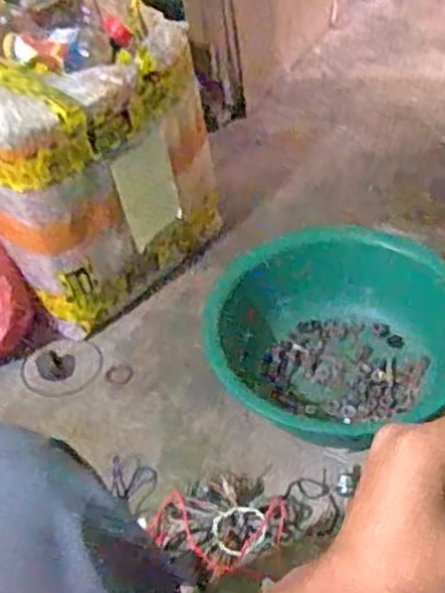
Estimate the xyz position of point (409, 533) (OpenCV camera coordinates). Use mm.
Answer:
(86, 109, 320)

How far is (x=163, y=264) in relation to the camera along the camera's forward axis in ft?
3.839

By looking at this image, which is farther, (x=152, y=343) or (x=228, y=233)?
(x=228, y=233)

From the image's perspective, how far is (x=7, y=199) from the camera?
0.999 metres

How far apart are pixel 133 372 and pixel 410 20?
3.725 feet

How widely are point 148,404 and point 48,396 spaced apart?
0.139 meters

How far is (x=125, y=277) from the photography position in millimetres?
1123

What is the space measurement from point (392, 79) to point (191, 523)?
1044mm

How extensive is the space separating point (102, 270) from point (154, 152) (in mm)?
174

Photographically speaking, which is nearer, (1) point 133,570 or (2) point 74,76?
(1) point 133,570

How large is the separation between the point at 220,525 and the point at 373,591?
562 mm

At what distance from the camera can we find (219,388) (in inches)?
40.31

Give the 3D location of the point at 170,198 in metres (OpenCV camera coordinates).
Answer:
(-0.070, -0.135, 1.132)

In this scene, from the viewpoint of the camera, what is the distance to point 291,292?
1074mm

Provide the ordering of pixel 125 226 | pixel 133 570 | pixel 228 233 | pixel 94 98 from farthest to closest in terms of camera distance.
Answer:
pixel 228 233 → pixel 125 226 → pixel 94 98 → pixel 133 570

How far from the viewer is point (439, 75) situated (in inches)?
60.96

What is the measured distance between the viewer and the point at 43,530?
1.247 feet

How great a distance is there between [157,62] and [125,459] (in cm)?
50.2

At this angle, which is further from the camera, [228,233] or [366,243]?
[228,233]

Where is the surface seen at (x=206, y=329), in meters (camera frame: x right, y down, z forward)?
(-0.020, 0.048, 1.035)

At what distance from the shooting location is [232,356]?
103.7 cm

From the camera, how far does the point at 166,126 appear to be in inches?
42.23

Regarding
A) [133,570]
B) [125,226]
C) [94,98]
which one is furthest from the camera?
[125,226]
